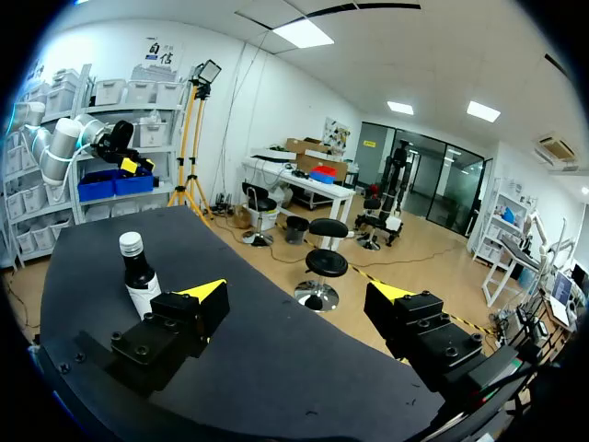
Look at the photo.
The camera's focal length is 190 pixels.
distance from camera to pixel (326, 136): 3723mm
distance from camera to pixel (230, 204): 2673mm
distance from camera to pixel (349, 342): 330mm
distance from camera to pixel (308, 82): 2799mm
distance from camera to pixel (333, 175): 1992mm
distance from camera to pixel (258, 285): 461mm
